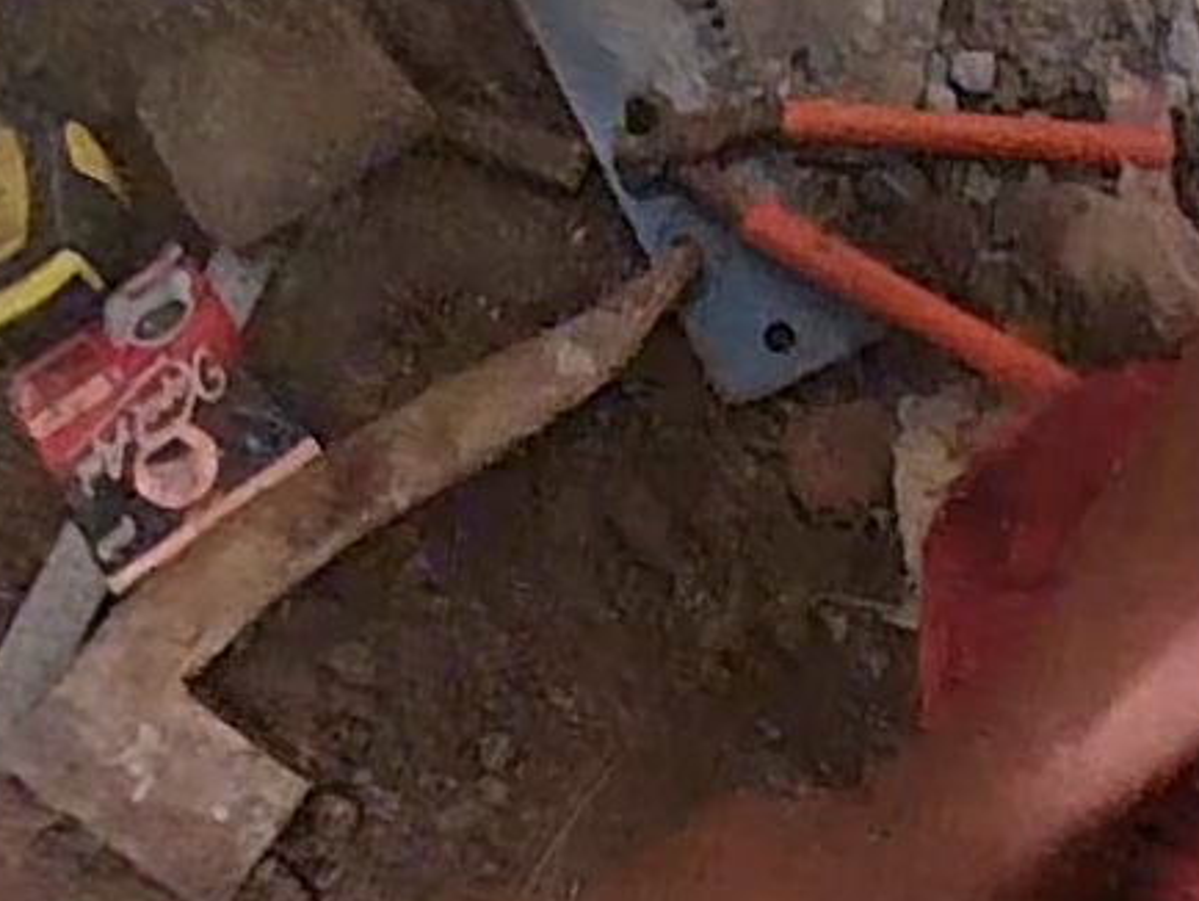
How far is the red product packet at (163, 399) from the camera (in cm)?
62.5
